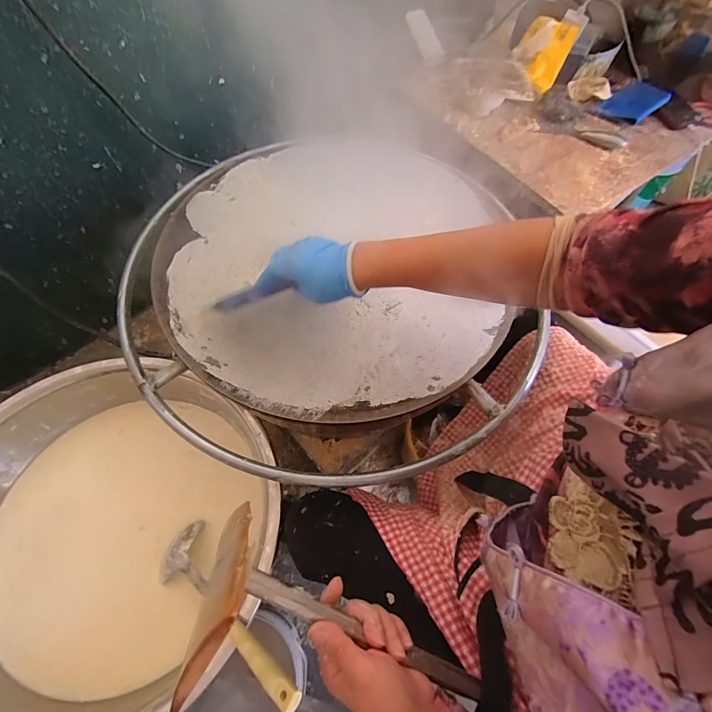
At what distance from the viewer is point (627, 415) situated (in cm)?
25.6

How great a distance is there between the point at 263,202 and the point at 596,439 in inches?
24.74

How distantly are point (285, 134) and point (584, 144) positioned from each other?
0.782 meters

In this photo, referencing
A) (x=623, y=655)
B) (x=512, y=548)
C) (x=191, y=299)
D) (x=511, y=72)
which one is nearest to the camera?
(x=623, y=655)

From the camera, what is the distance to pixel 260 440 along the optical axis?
62.2 cm

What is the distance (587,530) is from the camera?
0.249 meters

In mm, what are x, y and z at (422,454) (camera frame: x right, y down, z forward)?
(150, 224, 811)

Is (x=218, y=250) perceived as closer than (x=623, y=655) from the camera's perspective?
No

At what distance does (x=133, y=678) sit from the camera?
1.740 ft

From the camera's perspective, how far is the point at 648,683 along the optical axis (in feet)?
0.530

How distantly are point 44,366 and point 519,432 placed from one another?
4.250 ft

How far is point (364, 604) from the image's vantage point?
326mm

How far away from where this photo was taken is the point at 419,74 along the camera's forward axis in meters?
0.890

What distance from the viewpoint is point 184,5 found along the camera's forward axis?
0.714 meters

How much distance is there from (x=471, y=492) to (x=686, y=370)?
0.445 meters

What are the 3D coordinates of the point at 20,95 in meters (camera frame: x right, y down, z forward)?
(-0.622, -0.483, 0.663)

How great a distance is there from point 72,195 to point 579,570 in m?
1.109

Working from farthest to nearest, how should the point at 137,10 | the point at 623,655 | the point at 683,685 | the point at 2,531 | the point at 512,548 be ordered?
the point at 137,10 → the point at 2,531 → the point at 512,548 → the point at 623,655 → the point at 683,685

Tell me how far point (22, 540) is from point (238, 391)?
497 millimetres

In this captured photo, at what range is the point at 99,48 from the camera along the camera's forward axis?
2.268ft

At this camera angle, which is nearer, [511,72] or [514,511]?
[514,511]

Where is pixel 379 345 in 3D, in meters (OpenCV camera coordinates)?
(0.033, -0.015, 0.510)
